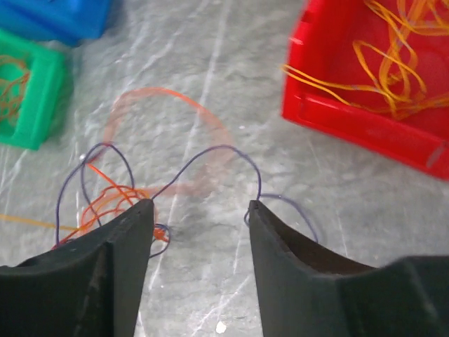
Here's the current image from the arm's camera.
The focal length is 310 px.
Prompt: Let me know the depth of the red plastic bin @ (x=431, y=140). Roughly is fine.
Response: 7 inches

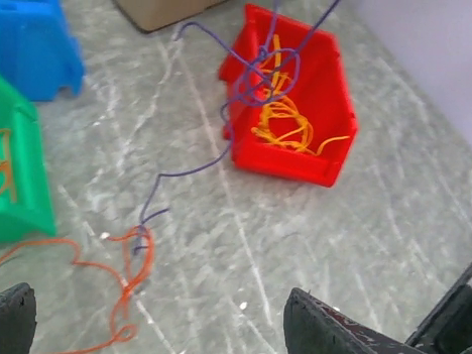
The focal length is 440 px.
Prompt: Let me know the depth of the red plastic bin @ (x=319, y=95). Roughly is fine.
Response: 20 inches

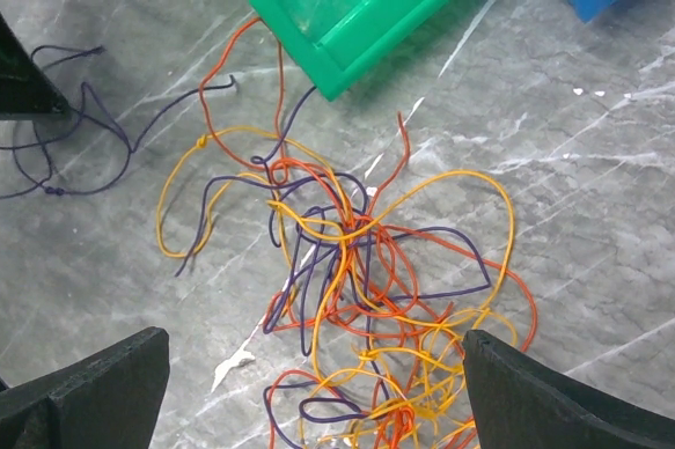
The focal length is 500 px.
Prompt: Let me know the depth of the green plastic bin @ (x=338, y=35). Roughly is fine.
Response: 10 inches

